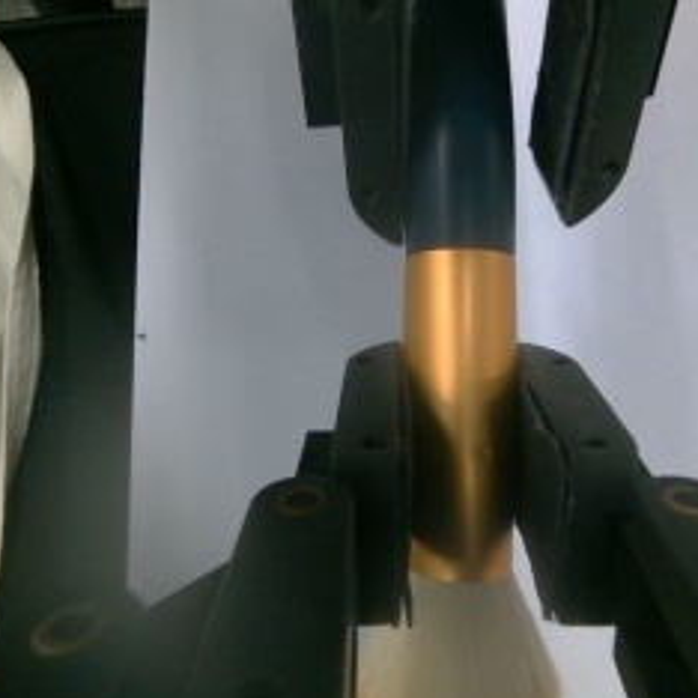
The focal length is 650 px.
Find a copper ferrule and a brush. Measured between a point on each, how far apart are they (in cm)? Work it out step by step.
Copper ferrule: at (457, 278), depth ≈ 7.8 cm
Brush: at (463, 329), depth ≈ 7.9 cm
Gap across the image ≈ 0.6 cm
Depth gap = 7.9 − 7.8 = 0.1 cm
Total distance = √(gap across the image² + depth gap²) = √(0.6² + 0.1²) = 0.6 cm
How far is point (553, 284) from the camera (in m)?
0.18
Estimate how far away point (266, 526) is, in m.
0.06
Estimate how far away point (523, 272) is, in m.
0.18
